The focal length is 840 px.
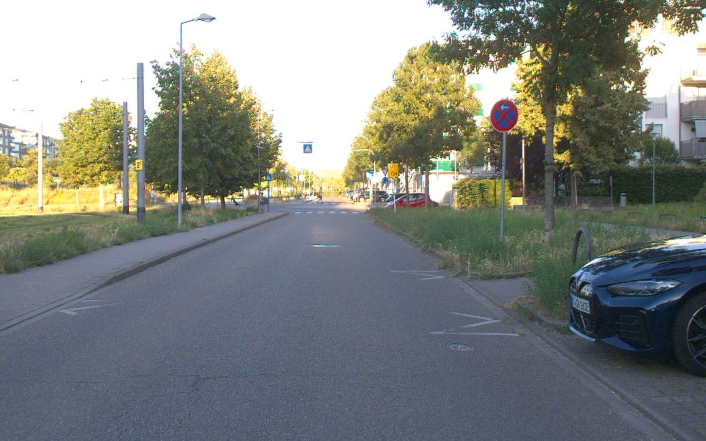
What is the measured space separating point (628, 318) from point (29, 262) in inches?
455

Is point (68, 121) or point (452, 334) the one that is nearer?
point (452, 334)

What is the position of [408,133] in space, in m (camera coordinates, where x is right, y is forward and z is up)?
(2.86, 42.99, 4.26)

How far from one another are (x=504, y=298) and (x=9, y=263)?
846cm

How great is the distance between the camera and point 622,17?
1699 centimetres

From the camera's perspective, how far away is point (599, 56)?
17.7 m

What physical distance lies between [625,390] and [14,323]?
22.9 ft

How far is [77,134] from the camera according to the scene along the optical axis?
208ft

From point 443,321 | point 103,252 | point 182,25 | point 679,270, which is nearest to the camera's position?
point 679,270

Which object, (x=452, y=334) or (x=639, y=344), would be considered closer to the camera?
(x=639, y=344)

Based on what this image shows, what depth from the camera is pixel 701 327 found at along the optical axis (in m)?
6.47

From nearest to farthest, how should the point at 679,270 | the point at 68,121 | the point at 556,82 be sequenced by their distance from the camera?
the point at 679,270, the point at 556,82, the point at 68,121

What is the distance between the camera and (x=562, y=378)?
22.8 ft

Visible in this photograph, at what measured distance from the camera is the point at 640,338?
22.7 ft

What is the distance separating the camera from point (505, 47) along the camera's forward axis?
18.5 meters

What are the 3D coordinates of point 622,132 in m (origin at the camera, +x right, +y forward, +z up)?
(13.81, 42.74, 4.30)

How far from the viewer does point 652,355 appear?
6982mm

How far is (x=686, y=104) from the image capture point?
205ft

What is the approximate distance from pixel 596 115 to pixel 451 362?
1422 inches

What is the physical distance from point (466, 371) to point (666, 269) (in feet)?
5.99

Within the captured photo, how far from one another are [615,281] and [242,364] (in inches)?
128

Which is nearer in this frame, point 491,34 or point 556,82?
point 556,82

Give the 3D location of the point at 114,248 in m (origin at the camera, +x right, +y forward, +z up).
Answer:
(-5.77, 20.18, -0.66)
